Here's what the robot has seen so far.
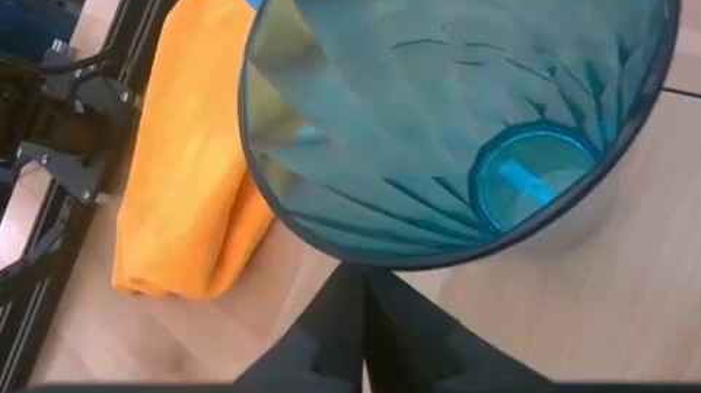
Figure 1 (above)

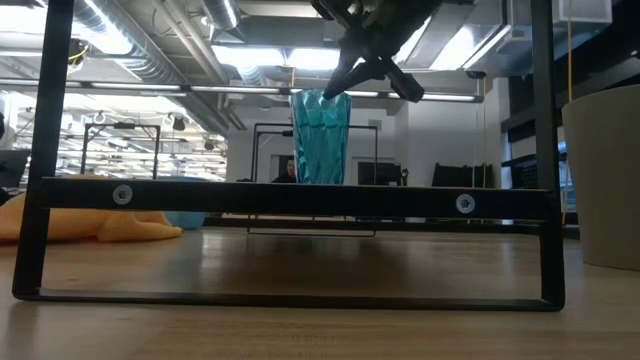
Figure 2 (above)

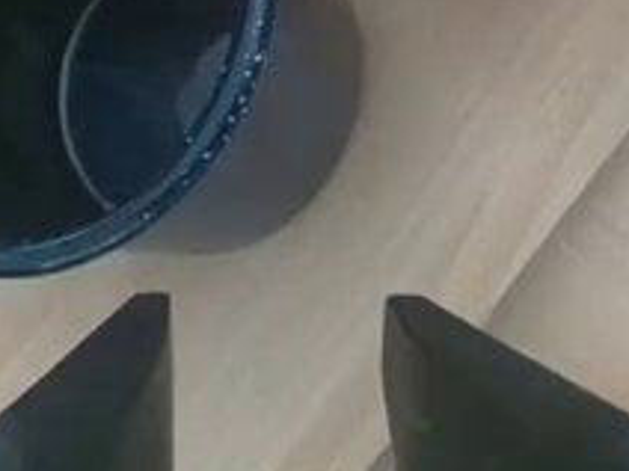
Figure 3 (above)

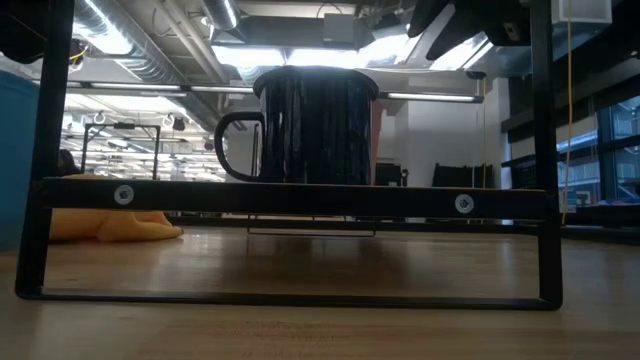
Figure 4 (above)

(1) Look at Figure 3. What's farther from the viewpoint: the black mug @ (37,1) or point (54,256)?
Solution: black mug @ (37,1)
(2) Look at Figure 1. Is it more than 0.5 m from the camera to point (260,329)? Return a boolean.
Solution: False
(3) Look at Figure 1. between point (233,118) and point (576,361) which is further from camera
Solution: point (233,118)
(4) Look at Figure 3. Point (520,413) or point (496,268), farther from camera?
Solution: point (496,268)
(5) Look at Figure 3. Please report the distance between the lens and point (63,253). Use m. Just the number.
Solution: 0.167
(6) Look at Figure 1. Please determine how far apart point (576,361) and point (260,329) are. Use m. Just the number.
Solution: 0.221
